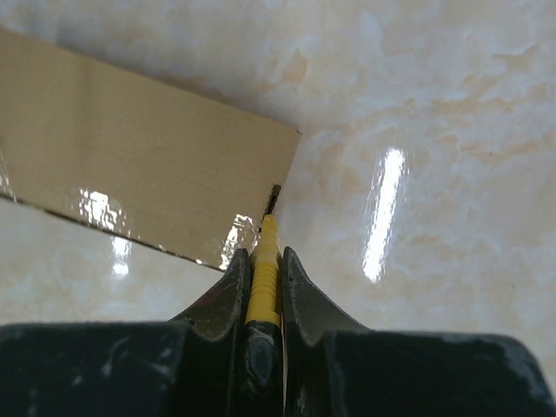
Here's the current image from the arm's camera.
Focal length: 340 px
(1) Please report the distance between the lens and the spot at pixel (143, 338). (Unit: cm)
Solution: 3.4
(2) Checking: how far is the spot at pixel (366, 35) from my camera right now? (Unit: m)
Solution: 0.216
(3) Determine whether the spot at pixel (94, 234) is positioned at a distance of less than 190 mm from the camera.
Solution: No
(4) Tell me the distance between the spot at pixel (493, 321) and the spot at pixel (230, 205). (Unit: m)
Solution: 0.212
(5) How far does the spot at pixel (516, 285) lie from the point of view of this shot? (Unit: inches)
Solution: 9.5
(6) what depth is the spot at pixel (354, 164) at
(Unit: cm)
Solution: 23.4
